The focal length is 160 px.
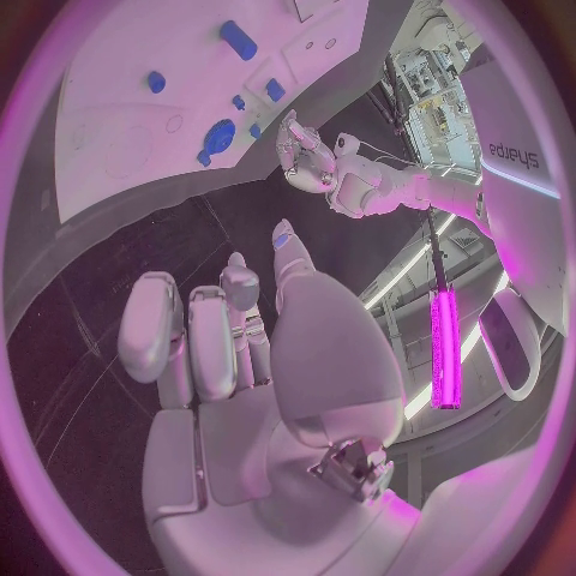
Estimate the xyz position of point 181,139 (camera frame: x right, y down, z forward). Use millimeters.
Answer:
(-146, -173, 170)

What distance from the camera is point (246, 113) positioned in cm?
22.7

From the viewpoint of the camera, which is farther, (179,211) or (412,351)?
(412,351)

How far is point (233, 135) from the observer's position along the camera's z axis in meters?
0.235

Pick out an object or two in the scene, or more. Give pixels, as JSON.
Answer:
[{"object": "palm", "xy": [252, 397]}]

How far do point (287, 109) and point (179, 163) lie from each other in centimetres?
27.2

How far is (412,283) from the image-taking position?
9.499 ft

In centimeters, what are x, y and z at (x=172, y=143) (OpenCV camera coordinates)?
(-15.5, -16.3, 16.0)

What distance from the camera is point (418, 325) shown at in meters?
2.169

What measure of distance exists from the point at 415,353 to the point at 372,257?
6.408 feet

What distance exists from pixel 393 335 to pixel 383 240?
163.5 cm

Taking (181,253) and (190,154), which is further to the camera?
(181,253)

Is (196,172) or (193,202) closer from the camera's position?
(196,172)

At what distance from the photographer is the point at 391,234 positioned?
1.236 m

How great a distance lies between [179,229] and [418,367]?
3.222 meters

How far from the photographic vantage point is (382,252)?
1.275 m

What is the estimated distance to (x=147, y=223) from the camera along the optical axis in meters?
0.526

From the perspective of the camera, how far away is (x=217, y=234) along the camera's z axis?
0.800 m
